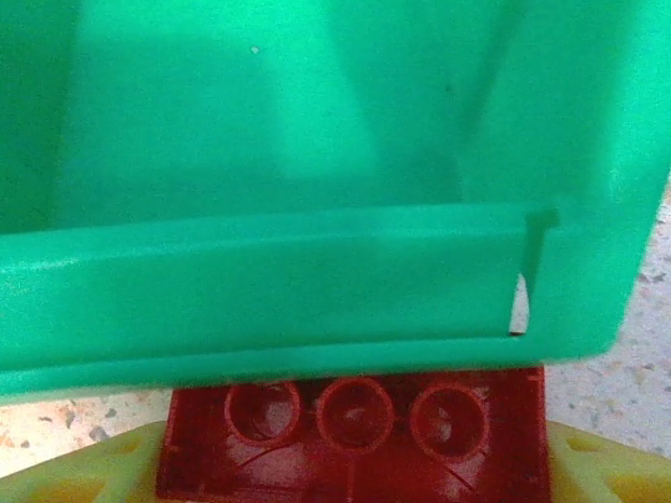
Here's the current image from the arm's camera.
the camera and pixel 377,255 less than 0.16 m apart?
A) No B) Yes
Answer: B) Yes
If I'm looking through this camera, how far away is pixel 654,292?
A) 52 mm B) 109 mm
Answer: B) 109 mm
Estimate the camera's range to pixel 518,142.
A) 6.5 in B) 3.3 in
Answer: B) 3.3 in
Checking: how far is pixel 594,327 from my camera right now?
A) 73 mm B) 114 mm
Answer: A) 73 mm
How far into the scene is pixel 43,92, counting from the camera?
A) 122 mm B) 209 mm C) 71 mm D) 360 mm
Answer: A) 122 mm
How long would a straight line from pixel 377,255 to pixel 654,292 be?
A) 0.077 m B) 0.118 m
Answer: A) 0.077 m
